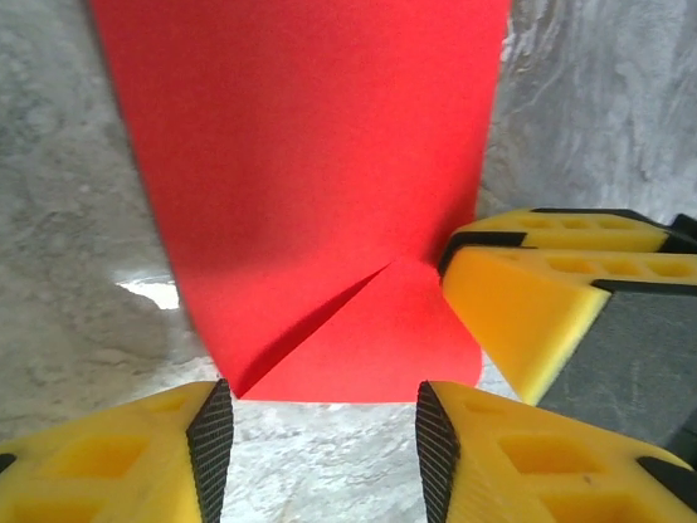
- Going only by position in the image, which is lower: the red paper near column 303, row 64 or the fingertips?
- The fingertips
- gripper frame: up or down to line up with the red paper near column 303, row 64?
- Up
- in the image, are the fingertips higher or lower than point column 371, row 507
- Higher
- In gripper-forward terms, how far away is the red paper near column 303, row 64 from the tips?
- Roughly 2.6 cm
